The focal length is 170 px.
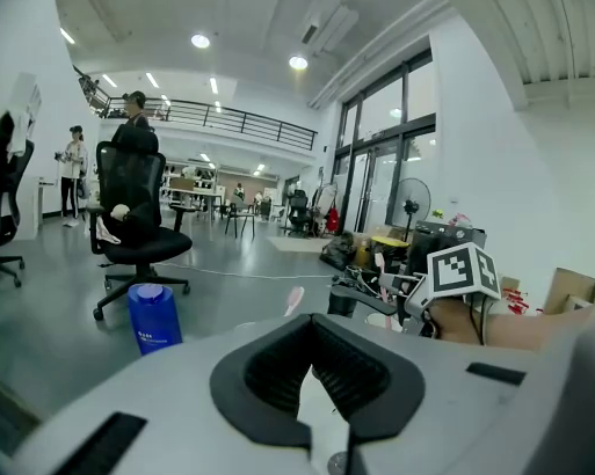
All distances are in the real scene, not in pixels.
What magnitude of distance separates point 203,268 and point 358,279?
1669 millimetres

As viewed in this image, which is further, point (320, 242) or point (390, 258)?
point (320, 242)

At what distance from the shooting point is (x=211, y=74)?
4.32 metres

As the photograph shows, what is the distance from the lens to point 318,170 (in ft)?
18.54

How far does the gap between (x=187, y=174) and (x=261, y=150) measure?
14.279ft

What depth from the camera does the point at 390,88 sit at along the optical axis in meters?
3.12

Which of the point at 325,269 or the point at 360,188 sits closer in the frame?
the point at 325,269

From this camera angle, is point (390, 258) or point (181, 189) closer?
point (181, 189)

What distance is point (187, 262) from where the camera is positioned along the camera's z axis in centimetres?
177.5

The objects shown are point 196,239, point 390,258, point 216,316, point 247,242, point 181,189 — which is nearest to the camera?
point 216,316

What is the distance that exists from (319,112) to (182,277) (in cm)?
707.4

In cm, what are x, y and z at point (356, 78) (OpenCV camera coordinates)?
(161.0, -447.4, 369.2)

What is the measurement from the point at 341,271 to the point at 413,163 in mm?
2434

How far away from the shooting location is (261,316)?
117.8 cm

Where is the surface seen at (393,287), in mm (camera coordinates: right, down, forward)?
(163, 88, 272)

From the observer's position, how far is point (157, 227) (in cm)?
107.2

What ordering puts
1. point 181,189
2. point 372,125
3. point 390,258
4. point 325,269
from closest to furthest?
point 181,189 → point 390,258 → point 325,269 → point 372,125

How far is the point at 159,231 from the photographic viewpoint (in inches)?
41.11

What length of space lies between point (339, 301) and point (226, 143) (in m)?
6.29

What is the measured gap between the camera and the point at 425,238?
1501 millimetres

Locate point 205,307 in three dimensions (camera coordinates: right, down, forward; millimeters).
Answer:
(-648, 499, 1141)

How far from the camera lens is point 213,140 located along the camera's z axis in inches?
196.15

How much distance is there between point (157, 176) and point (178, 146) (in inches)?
238.86
